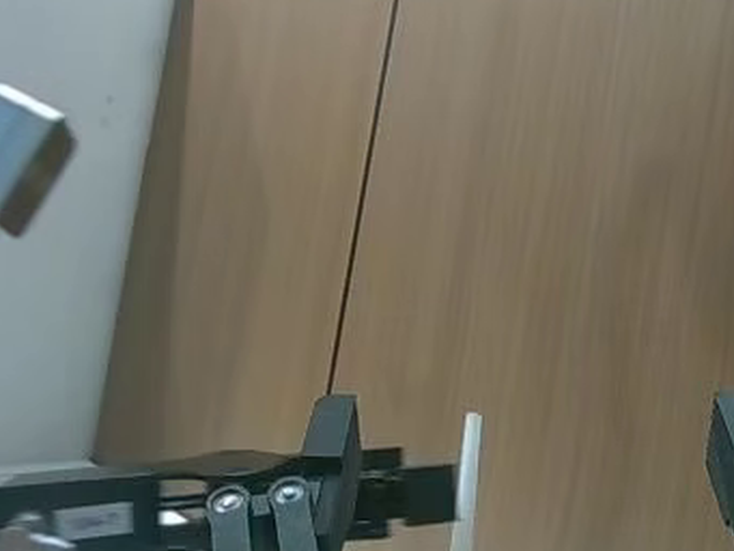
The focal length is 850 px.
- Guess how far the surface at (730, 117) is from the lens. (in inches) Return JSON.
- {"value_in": 19.1}
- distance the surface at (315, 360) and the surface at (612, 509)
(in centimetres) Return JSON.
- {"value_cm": 32.1}
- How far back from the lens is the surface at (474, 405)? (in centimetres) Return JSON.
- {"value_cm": 62.3}
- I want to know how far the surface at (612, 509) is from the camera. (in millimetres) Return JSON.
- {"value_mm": 528}
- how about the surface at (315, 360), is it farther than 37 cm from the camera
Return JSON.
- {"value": true}
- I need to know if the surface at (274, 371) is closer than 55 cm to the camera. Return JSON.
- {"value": false}
